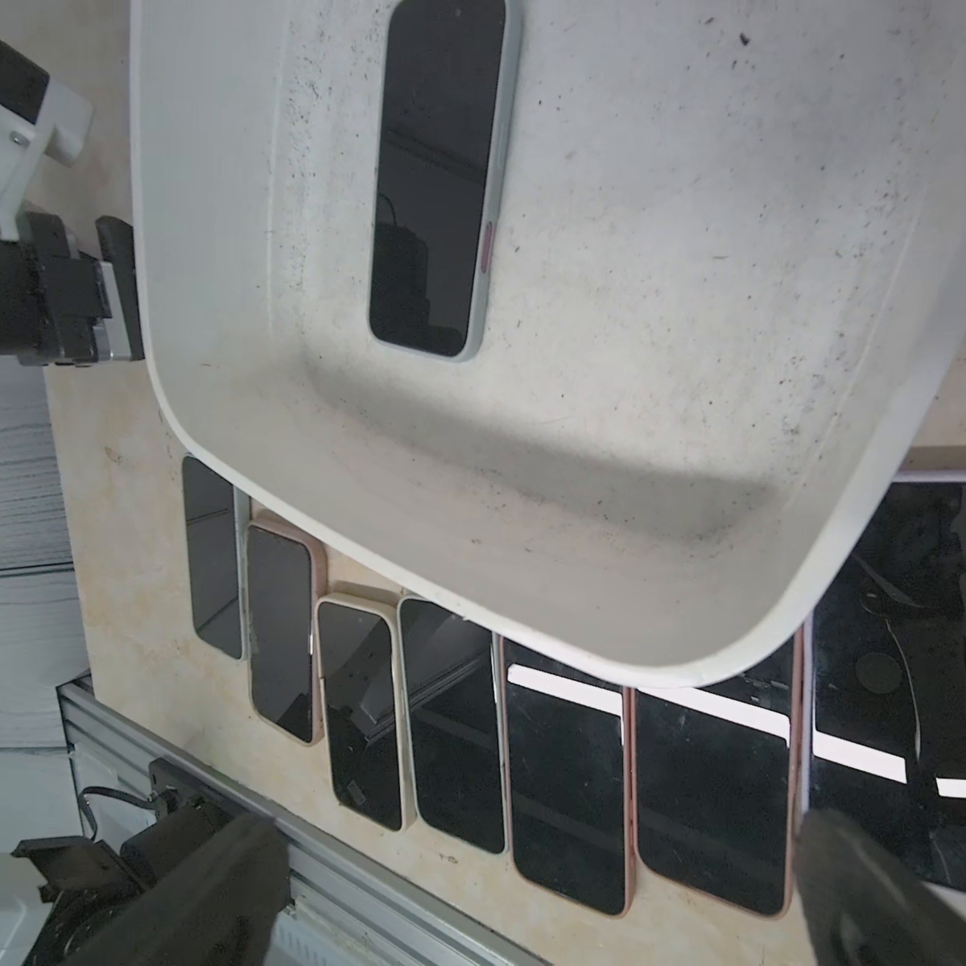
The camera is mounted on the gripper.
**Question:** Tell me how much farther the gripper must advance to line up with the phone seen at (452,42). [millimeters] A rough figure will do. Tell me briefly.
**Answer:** Roughly 249 millimetres ahead of the tips.

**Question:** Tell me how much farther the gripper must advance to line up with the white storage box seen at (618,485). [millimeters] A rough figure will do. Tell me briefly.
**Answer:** Roughly 166 millimetres ahead of the tips.

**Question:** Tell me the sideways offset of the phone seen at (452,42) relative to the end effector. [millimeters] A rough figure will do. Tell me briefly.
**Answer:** Probably 44 millimetres to the left.

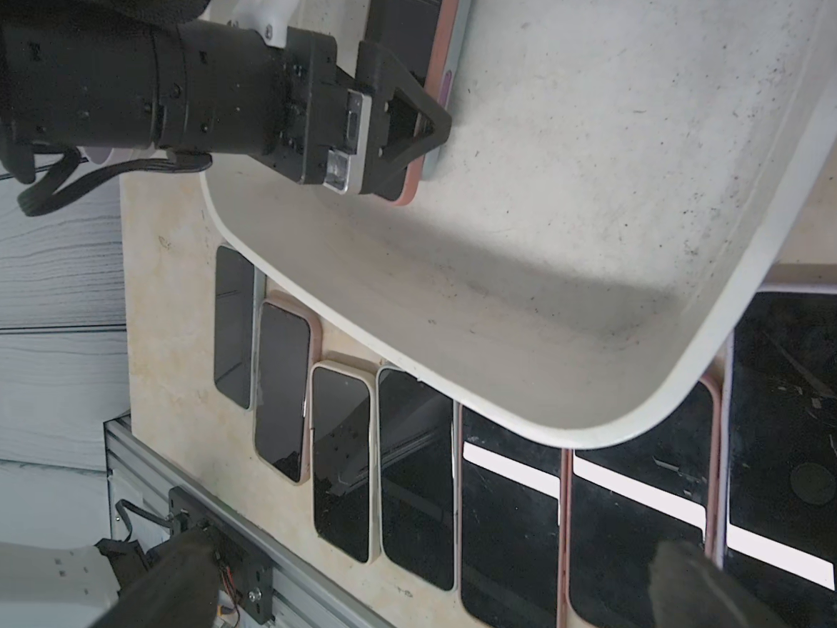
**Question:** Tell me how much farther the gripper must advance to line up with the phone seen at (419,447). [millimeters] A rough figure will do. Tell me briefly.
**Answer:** Roughly 200 millimetres ahead of the tips.

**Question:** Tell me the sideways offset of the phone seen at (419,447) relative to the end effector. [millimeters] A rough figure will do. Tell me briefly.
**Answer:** Probably 15 millimetres to the left.

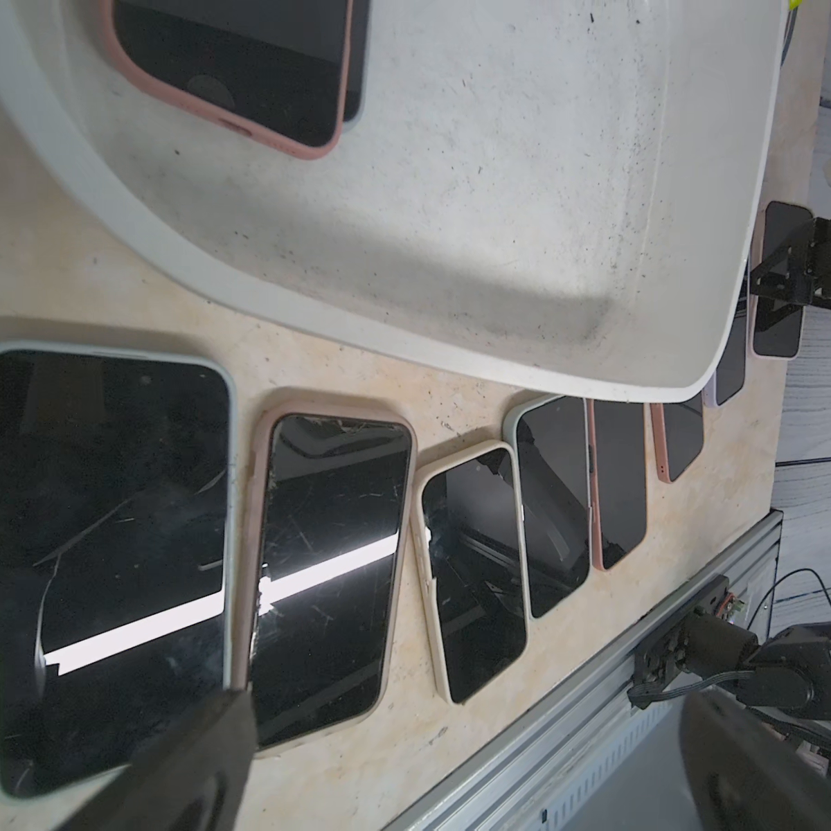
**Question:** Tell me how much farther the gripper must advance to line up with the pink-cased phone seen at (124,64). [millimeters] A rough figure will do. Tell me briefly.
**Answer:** Roughly 114 millimetres ahead of the tips.

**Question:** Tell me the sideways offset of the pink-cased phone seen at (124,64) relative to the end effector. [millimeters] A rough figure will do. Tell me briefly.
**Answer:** Probably 100 millimetres to the left.

